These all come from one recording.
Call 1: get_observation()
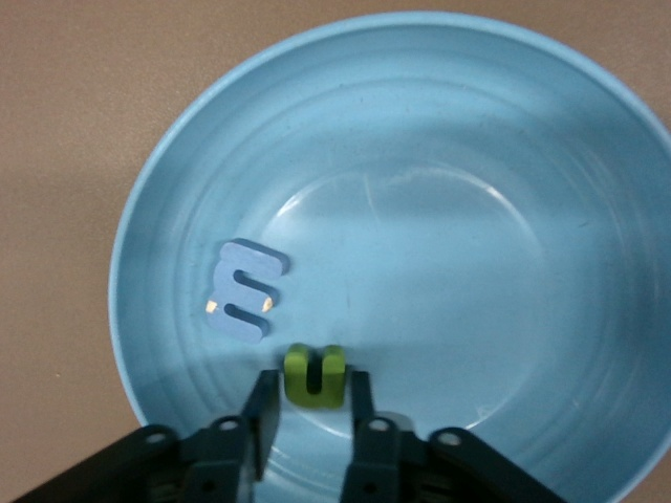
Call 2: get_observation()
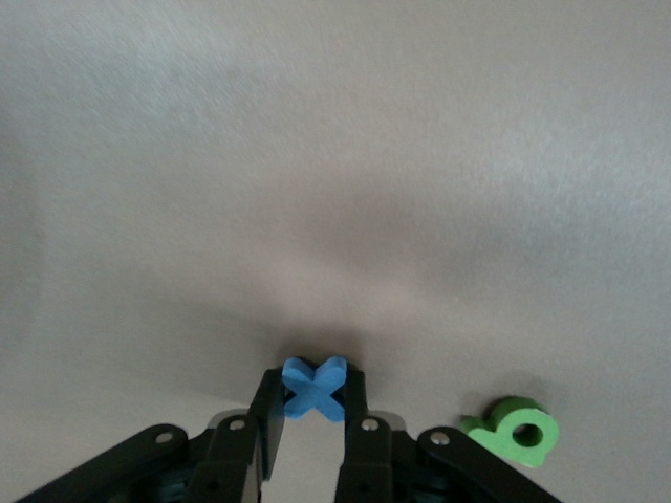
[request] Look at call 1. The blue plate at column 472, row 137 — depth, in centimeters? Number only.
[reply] 13.7
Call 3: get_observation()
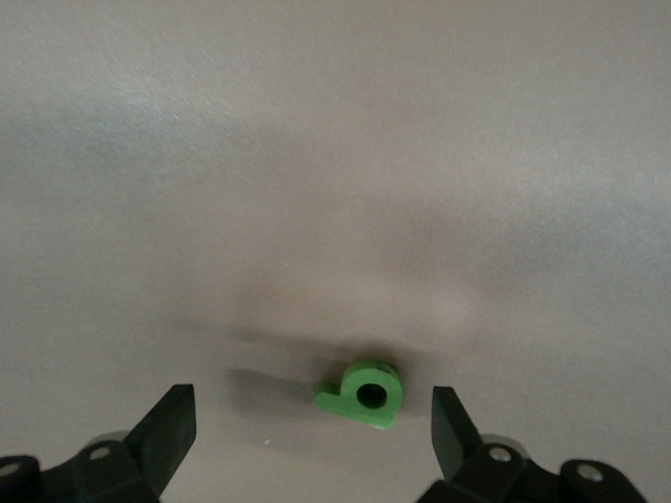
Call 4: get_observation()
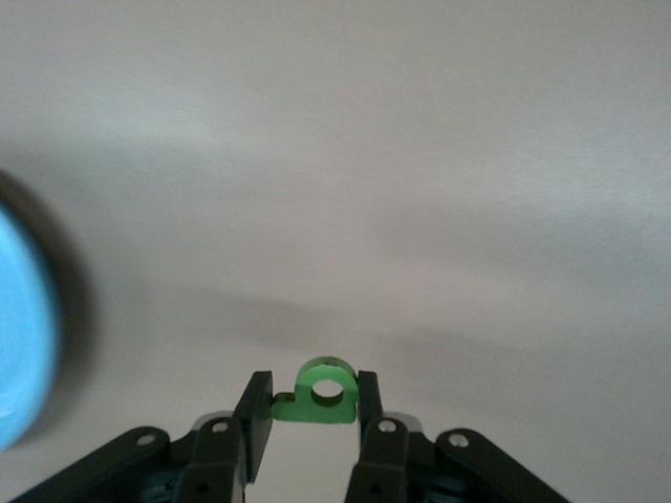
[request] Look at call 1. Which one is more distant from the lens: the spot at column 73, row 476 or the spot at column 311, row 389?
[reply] spot at column 311, row 389
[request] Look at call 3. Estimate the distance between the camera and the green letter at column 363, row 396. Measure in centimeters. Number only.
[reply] 16.0
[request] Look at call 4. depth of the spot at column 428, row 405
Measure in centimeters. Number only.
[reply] 23.5
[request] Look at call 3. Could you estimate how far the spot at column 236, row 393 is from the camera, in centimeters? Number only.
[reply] 16.6
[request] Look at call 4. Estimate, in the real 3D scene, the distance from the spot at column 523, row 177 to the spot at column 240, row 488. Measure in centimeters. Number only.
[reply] 19.1
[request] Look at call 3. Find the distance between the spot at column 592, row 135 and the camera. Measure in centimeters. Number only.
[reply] 14.0
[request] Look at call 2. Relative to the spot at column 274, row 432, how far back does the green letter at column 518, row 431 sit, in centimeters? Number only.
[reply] 2.5
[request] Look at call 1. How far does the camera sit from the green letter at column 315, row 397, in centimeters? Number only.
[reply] 15.5
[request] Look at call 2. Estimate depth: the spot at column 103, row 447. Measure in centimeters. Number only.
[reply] 17.1
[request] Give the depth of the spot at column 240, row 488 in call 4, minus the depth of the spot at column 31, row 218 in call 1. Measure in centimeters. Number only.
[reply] -6.4
